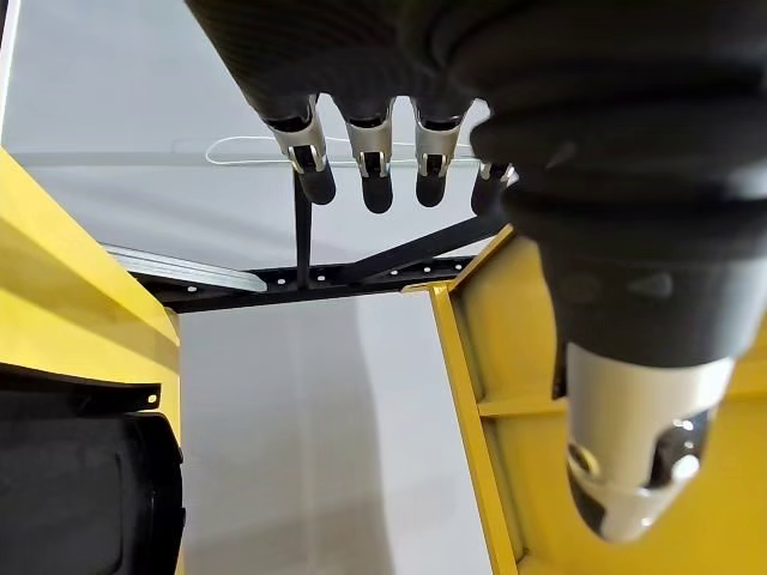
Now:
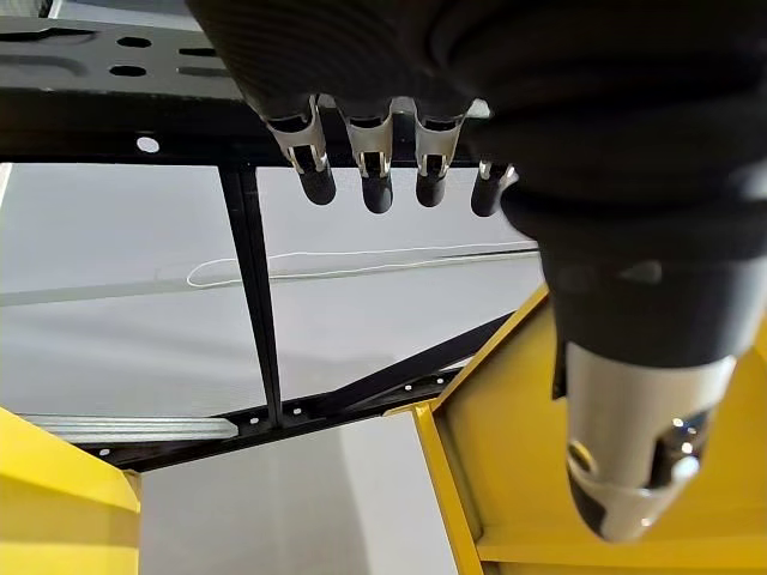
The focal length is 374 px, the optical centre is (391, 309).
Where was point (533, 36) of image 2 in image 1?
on the gripper
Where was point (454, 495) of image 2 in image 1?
[462, 362]
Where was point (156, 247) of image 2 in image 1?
[171, 115]
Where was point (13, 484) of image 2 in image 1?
[76, 274]
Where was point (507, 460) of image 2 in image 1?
[517, 330]
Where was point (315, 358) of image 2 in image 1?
[332, 247]
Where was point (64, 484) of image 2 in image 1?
[117, 294]
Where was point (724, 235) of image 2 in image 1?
on the gripper
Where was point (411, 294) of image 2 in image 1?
hidden
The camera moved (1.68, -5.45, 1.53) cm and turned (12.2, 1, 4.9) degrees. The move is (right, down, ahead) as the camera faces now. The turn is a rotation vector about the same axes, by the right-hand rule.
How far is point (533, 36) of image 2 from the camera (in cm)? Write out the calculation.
Same point in image 1: it moves with the camera, so can't triangulate
Depth ≈ 5.0 cm
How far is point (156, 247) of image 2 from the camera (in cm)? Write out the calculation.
Same point in image 1: (171, 115)
Lens distortion: small
Corrected for the turn = (171, 115) rotated by (-12.2, -1, -4.9) degrees = (168, 224)
Disparity in y = 224 - 247 = -23 px
Pixels from centre = 224 - 309 = -85 px
Depth = (focal length × move down - pixels from centre × move ahead) / disparity = (374 × (-5.45) - (-85) × 1.53) / (-23) = (-2038.3 - (-130.05)) / (-23) = -1908.25 / (-23) = 83.0 cm
